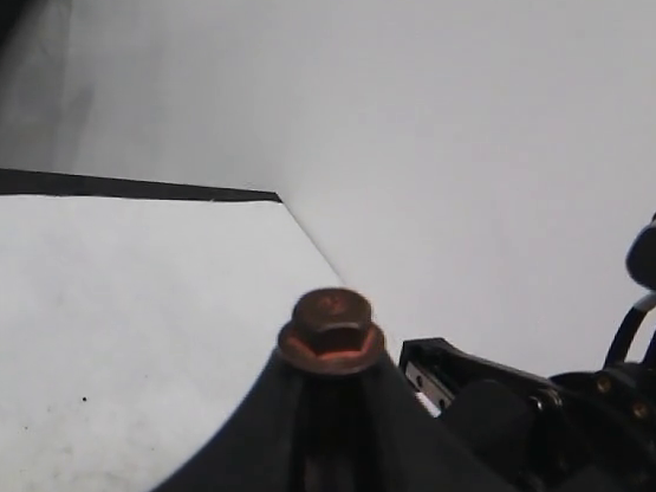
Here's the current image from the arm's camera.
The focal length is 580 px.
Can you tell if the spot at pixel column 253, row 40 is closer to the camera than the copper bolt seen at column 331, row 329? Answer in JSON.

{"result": false}

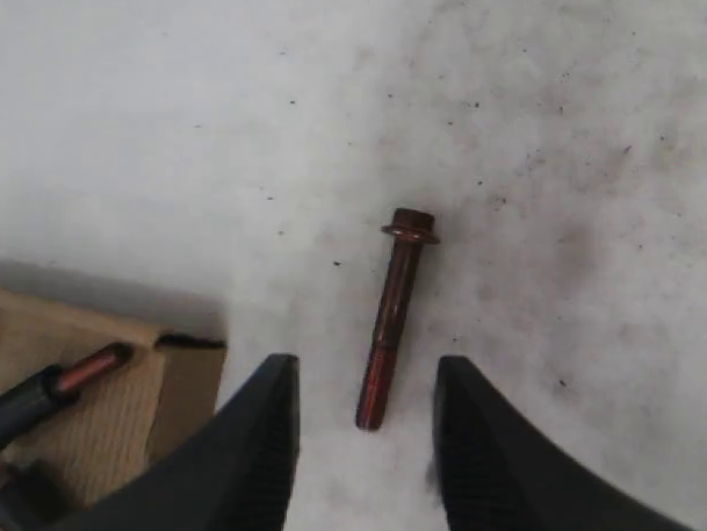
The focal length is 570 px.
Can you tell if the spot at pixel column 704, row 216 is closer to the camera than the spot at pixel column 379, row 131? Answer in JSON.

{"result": true}

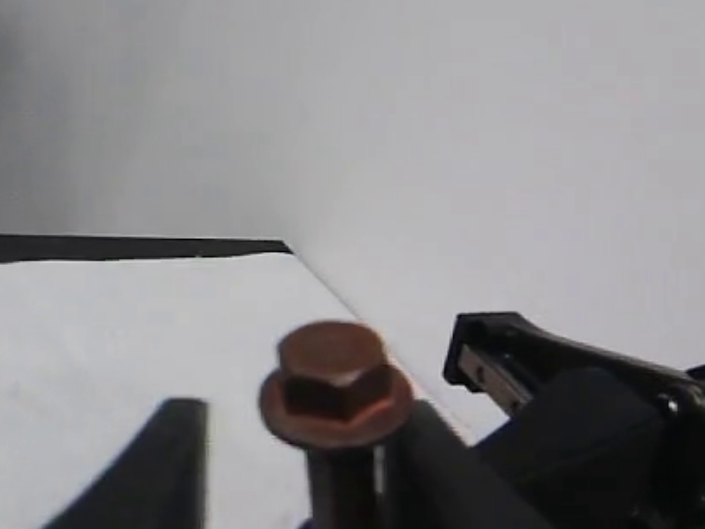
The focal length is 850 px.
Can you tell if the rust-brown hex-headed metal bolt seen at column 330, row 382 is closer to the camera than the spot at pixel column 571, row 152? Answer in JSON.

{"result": true}

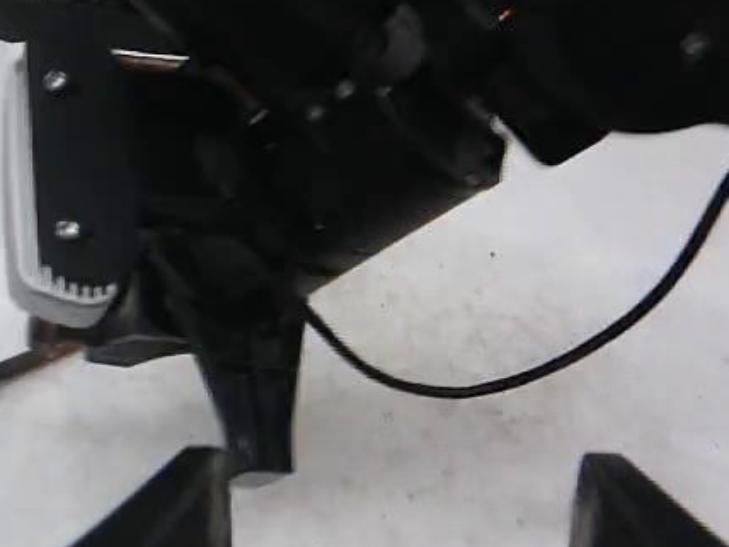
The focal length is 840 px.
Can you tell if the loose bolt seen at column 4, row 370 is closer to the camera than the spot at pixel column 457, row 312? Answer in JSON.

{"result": true}

